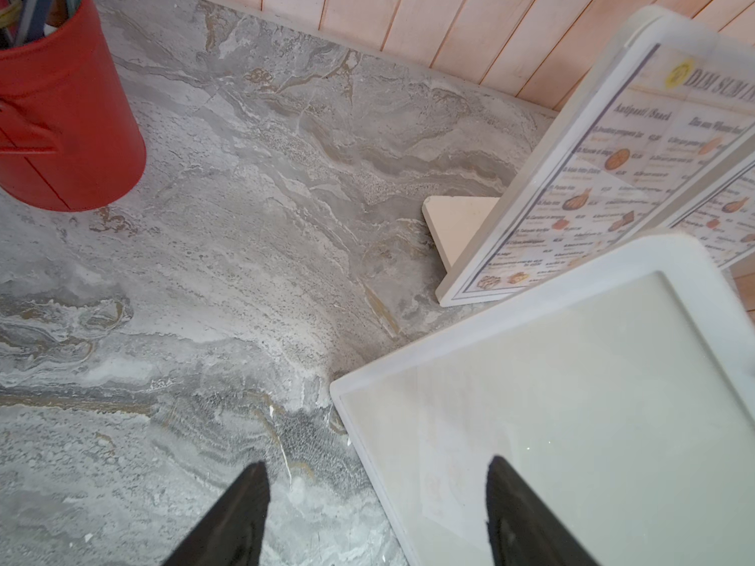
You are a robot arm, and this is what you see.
Q1. Measuring the Dim Sum Inn menu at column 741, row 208's sideways offset from the gripper along the camera's left-to-right axis, is it positive or negative?
A1. positive

Q2. If the Dim Sum Inn menu were slid straight up to the top edge of the photo, would it still be in the left half?
A2. no

